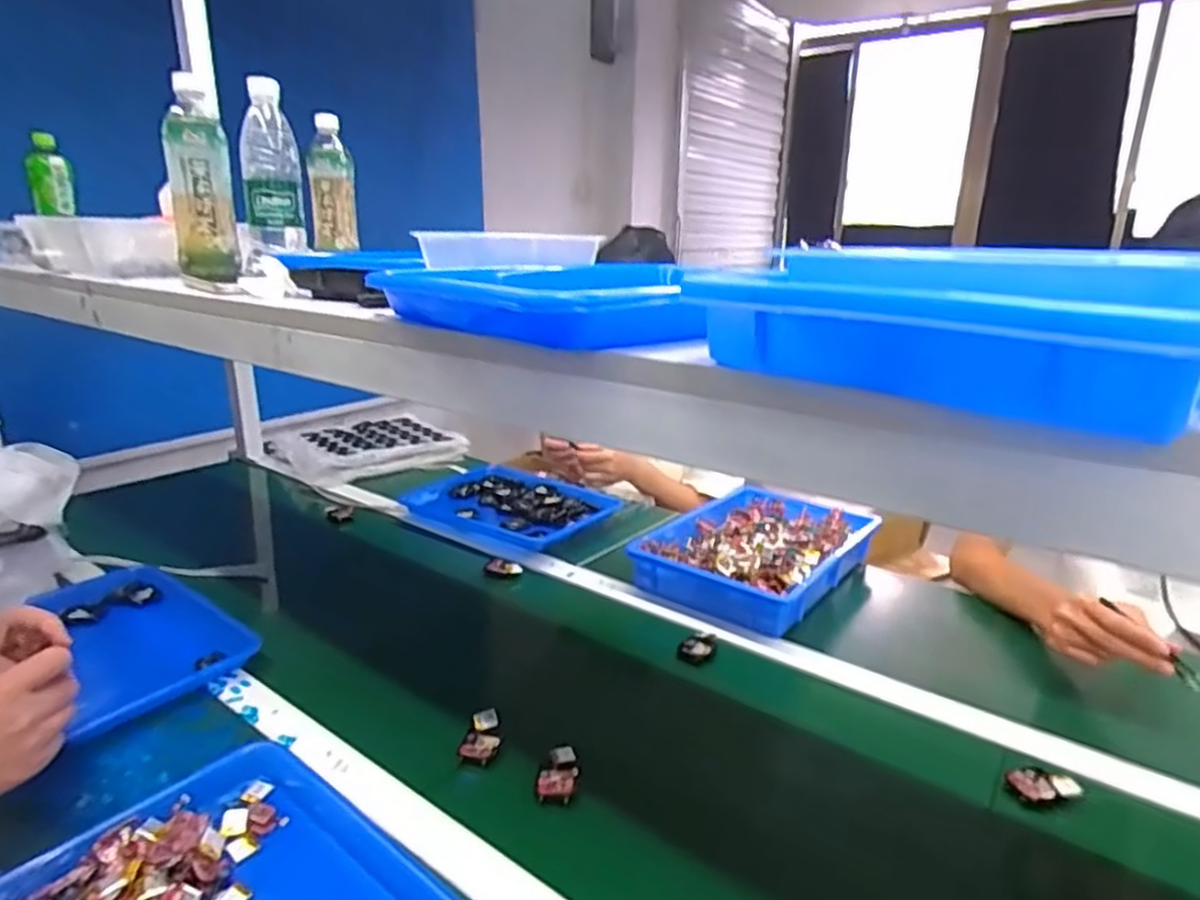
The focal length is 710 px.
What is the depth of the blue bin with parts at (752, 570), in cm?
102.5
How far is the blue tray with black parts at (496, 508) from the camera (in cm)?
120.3
